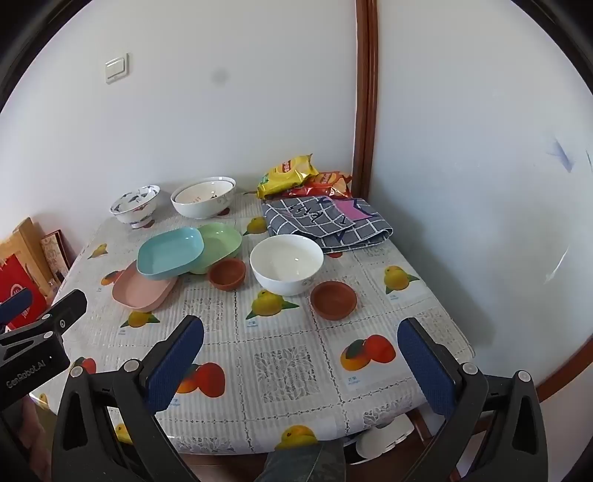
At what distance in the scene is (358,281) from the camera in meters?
0.41

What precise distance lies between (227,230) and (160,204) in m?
0.38

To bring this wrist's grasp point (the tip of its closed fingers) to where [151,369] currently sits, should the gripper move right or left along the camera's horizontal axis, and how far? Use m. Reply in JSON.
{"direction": "left", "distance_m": 0.054}

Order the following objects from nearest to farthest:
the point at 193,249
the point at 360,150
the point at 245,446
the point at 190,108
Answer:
the point at 245,446 < the point at 193,249 < the point at 190,108 < the point at 360,150

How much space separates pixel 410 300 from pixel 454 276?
0.20m

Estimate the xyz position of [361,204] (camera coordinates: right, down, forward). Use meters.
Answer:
(0.154, -0.125, 0.560)

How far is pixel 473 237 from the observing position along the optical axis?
1.273 feet

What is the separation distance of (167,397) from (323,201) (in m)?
0.53

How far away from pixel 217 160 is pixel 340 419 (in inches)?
29.02

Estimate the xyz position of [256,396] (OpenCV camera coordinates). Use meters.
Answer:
(-0.057, 0.184, 0.247)

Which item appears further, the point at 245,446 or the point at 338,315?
the point at 338,315

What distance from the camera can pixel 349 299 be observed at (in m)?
0.34

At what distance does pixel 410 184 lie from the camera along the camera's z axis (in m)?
0.57

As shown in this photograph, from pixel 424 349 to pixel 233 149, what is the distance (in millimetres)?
735

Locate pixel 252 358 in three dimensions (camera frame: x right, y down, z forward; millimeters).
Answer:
(-67, 147, 292)

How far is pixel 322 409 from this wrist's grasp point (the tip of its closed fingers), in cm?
19.2

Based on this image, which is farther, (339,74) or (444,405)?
(339,74)

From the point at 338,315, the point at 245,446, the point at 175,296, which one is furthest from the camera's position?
the point at 175,296

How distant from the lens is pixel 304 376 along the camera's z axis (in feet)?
0.89

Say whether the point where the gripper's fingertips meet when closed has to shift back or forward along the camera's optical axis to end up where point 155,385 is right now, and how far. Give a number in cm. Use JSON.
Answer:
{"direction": "back", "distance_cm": 7.2}

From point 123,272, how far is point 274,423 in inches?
16.13

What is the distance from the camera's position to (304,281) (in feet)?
1.11

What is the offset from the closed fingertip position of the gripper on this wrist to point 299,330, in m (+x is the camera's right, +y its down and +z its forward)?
(-0.004, 0.079, 0.200)

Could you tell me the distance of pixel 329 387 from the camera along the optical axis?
26.0 cm

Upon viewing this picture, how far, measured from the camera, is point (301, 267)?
41.0 cm

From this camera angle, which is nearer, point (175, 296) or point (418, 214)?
point (175, 296)

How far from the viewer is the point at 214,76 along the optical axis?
0.50 metres
